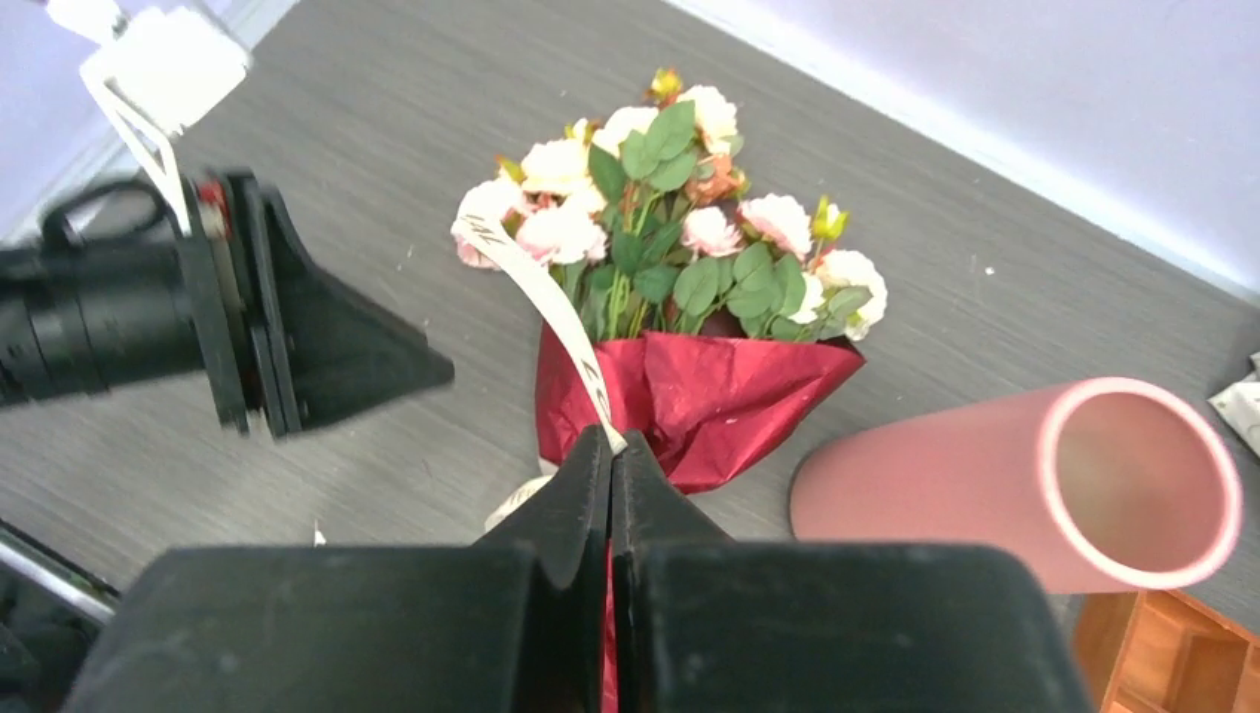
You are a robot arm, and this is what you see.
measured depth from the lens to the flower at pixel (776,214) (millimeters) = 532
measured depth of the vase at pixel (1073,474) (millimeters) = 341
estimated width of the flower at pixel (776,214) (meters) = 0.06
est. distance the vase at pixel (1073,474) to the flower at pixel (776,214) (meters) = 0.29
